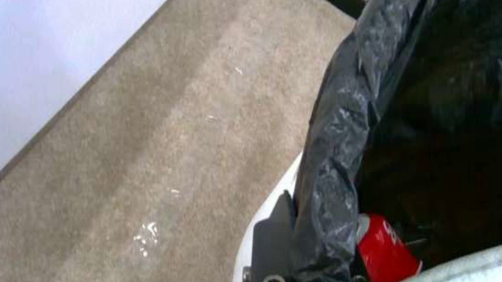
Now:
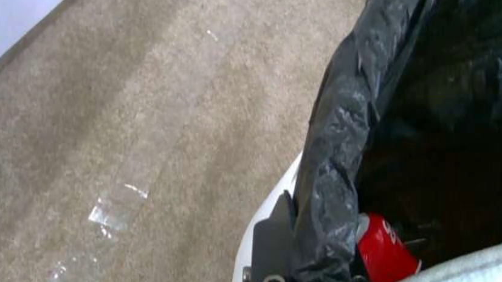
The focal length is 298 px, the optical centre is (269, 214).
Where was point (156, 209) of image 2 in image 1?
[199, 211]
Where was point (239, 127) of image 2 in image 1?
[263, 146]
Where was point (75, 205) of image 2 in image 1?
[135, 207]
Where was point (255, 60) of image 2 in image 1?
[275, 91]
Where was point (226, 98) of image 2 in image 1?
[252, 123]
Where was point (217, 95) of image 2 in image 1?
[244, 120]
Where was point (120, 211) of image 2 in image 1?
[171, 212]
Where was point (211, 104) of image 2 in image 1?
[240, 128]
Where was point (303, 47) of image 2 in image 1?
[315, 80]
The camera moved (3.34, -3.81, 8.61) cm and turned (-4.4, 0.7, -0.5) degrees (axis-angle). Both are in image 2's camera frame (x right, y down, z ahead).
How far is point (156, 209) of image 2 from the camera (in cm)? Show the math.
Same point in image 1: (199, 211)
Lens distortion: small
Without the rotation = (199, 211) rotated by (4.4, -0.7, 0.5) degrees = (195, 187)
Shift in x = 195 - 156 = 39 px
Pixels from centre = 195 - 269 = -74 px
Depth = (focal length * move right - pixels from centre * move ahead) / shift = (298 * 3.34 - (-74) * 8.61) / 39 = (995.32 - (-637.14)) / 39 = 1632.46 / 39 = 41.9 cm
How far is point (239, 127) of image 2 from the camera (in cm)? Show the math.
Same point in image 1: (263, 146)
Lens distortion: small, but non-square pixels can throw off triangulation
Depth ~ 50.6 cm
